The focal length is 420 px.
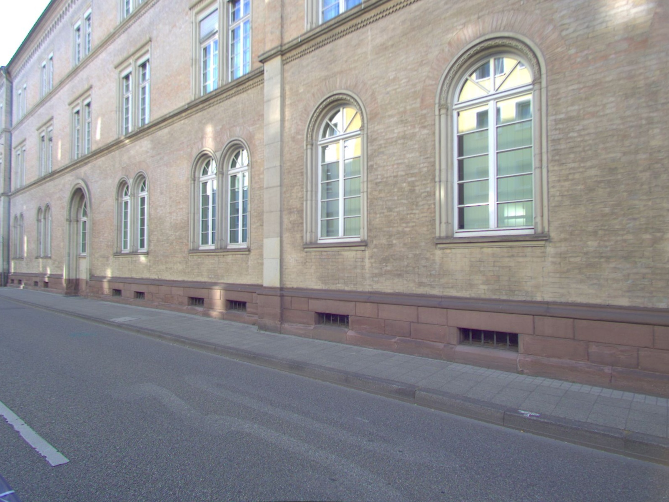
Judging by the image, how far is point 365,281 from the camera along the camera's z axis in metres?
7.44

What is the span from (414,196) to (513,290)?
2.04 m

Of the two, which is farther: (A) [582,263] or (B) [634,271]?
(A) [582,263]

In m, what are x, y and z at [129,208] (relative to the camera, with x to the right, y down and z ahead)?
(-7.26, -1.45, 14.30)

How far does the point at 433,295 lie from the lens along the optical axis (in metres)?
6.62

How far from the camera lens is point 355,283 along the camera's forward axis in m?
7.59

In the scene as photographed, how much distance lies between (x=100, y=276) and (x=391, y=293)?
534 inches

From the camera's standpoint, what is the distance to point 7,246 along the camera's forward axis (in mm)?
25888

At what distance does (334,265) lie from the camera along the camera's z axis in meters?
7.89

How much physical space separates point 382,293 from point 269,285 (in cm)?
280

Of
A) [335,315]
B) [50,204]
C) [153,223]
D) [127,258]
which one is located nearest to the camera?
[335,315]

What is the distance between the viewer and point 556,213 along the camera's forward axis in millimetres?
5578

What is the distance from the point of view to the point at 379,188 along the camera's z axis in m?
7.29

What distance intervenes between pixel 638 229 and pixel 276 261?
6.03 metres

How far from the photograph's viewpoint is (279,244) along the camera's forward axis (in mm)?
8778

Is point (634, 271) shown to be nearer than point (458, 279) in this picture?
Yes

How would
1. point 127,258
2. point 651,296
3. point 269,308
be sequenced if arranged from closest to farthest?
point 651,296 → point 269,308 → point 127,258

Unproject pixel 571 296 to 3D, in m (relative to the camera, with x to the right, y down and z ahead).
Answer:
(2.94, 0.55, 5.44)

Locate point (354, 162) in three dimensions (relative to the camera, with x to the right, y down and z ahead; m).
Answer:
(0.40, -1.75, 8.52)

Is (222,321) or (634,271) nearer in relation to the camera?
(634,271)

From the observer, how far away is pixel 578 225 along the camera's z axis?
5427mm

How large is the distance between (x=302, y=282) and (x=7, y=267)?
1069 inches

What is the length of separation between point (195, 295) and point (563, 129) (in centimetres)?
927
